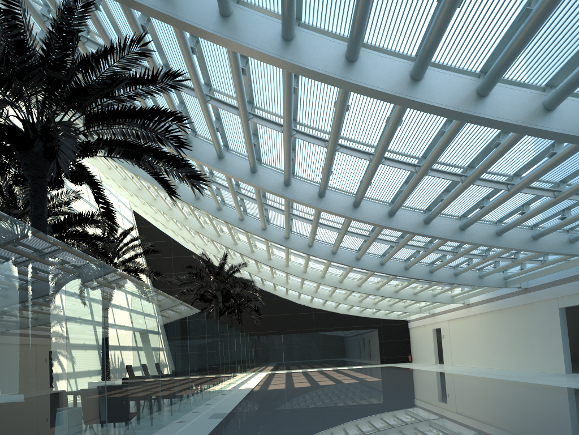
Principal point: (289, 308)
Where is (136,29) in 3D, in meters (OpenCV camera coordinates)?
(-2.64, -4.82, 8.51)

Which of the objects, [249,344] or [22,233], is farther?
[249,344]

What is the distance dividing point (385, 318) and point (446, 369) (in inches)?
511

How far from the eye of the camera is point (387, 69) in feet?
22.8

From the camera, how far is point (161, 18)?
7184 mm

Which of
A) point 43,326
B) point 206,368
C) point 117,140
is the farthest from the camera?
point 206,368

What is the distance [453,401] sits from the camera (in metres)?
11.1

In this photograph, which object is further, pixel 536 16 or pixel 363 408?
pixel 363 408

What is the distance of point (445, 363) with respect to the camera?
29500 mm

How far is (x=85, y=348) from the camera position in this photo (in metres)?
5.96

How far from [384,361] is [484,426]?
30079 mm

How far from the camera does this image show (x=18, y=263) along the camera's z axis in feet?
15.0

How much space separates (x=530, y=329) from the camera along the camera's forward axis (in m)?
19.1

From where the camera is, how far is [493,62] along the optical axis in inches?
266

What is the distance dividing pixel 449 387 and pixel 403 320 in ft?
75.8

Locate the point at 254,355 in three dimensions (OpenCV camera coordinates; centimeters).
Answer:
(-259, 340, 3606)

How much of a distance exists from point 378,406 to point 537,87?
6825 millimetres

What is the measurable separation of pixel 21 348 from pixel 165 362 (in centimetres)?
540

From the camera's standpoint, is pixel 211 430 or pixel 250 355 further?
pixel 250 355

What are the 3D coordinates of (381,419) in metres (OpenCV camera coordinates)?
(1.69, 2.02, 9.06)

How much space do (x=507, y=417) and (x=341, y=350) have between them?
27.8 metres

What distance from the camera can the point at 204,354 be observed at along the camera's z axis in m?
14.5

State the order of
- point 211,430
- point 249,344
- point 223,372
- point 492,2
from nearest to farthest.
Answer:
point 492,2, point 211,430, point 223,372, point 249,344
